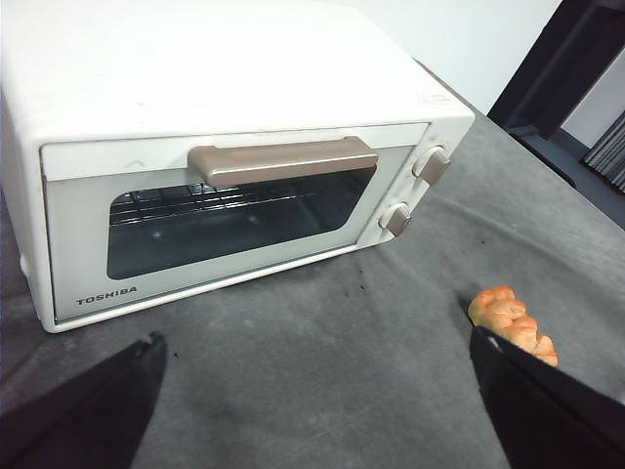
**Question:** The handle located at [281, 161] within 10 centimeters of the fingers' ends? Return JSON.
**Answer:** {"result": false}

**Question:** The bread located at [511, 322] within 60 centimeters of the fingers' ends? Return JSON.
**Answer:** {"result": true}

